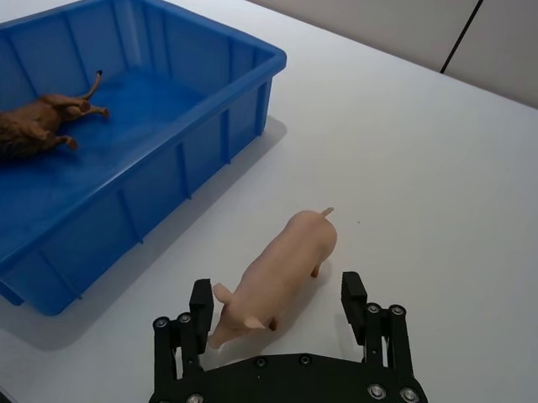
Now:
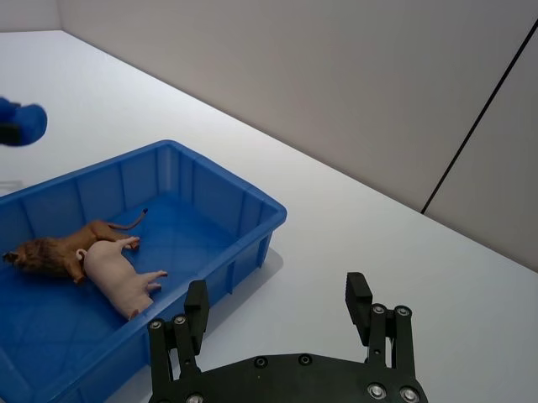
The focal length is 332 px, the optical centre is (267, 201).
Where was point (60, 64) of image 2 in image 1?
out of view
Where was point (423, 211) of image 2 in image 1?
[442, 71]
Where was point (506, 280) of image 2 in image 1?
out of view
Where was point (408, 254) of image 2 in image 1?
[429, 114]
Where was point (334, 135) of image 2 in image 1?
out of view
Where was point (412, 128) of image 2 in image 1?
out of view
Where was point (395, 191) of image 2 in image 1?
[409, 51]
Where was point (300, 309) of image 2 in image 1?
[312, 175]
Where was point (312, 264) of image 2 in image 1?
[320, 130]
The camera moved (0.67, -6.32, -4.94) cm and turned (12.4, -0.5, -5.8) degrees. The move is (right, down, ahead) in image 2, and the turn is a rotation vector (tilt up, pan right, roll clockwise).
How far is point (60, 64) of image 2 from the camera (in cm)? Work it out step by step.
Match in image 1: out of view, so can't triangulate
Estimated depth ≈ 66.6 cm
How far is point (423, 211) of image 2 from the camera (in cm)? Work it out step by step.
Match in image 1: (442, 71)
Lens distortion: small
With the camera's turn undone = (442, 71) rotated by (-12.4, 0.5, 5.8) degrees = (445, 165)
Disparity in y = 165 - 211 = -46 px
Pixels from centre = 165 - 201 = -36 px
Depth = (focal length × move down - pixels from centre × move ahead) / disparity = (332 × (-6.32) - (-36) × (-4.94)) / (-46) = (-2098.24 - 177.84) / (-46) = -2276.08 / (-46) = 49.5 cm
